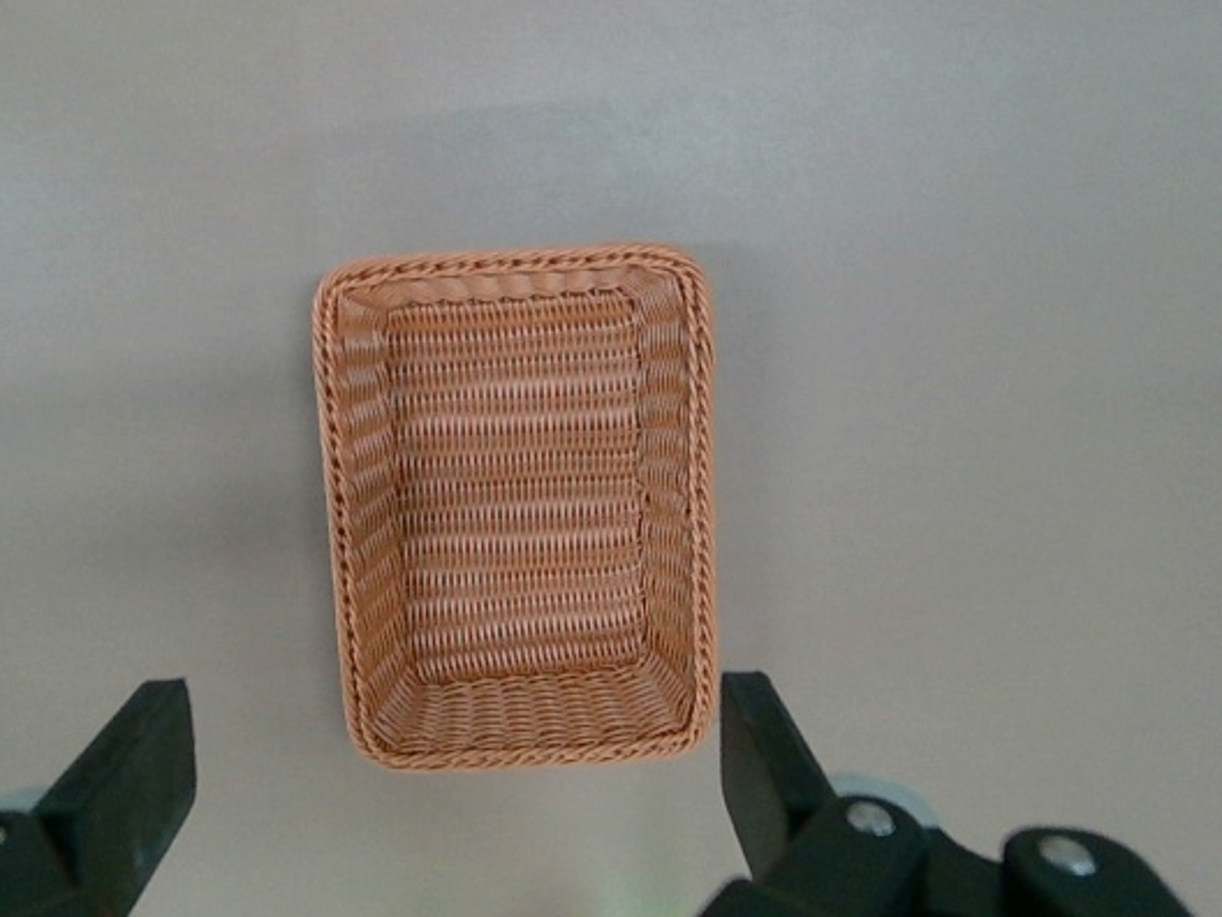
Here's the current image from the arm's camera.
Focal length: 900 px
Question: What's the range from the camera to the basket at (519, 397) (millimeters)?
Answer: About 615 mm.

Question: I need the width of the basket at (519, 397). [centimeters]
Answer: About 24.3 cm.

